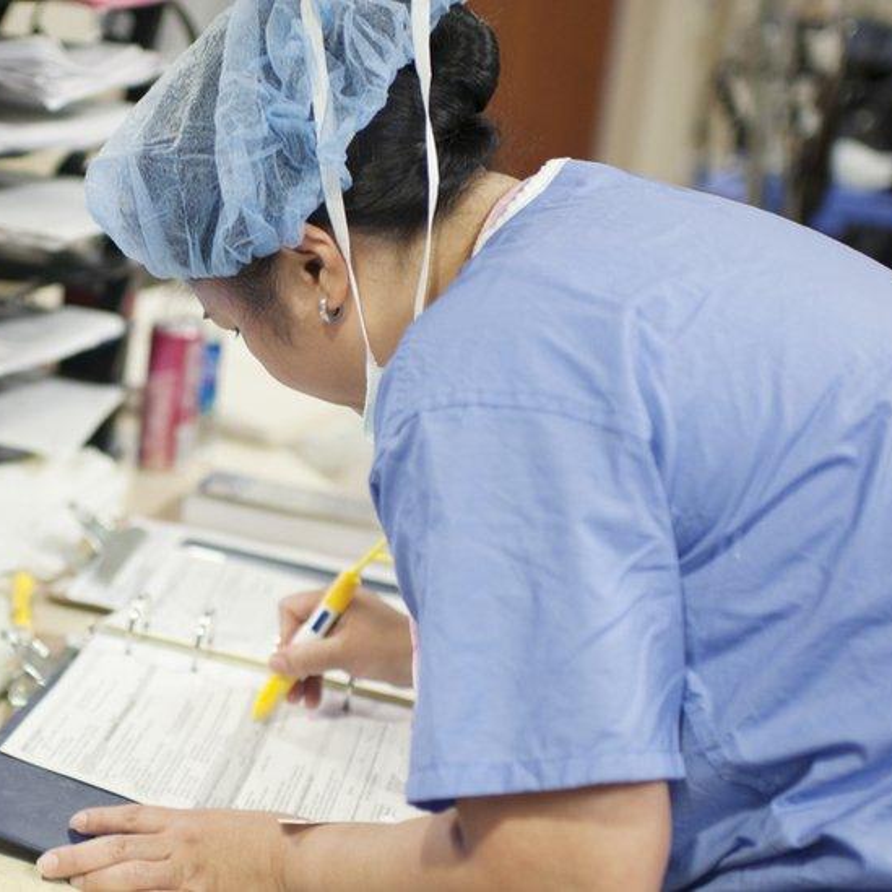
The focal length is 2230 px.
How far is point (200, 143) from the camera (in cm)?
110.2
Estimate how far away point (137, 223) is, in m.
1.135
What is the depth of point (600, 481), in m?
0.965
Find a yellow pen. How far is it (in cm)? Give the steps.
Location: (319, 626)
Opposite edges: (254, 717), (381, 540)
Size in the image = sqrt((381 - 254)^2 + (717 - 540)^2) = 218 px
True size ≈ 12.7 cm
Depth = focal length * true size / size in the image = 2230 * 12.7 / 218 = 129.9 cm
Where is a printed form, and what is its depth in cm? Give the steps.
Location: (215, 740)
Opposite edges: (33, 707), (403, 772)
Size in the image = sqrt((403 - 33)^2 + (772 - 707)^2) = 376 px
True size ≈ 20.8 cm
Depth = focal length * true size / size in the image = 2230 * 20.8 / 376 = 123.4 cm
